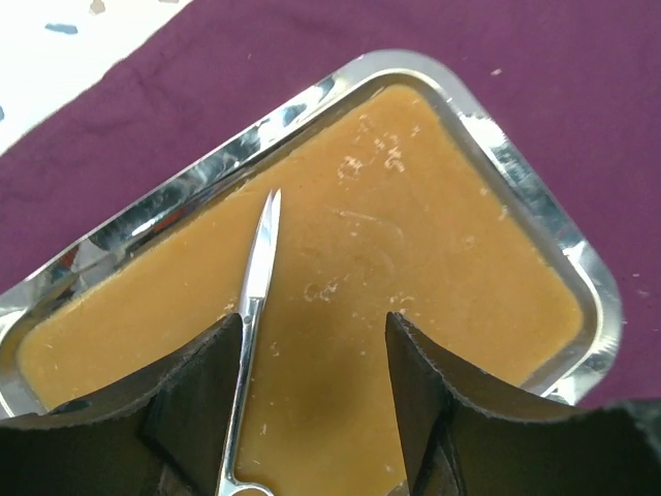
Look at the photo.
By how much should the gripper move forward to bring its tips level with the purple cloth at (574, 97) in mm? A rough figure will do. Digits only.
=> 120
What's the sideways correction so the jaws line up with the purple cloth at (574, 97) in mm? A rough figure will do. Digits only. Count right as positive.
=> 135
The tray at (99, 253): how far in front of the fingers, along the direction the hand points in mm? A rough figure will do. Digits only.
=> 35
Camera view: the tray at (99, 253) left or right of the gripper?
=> left
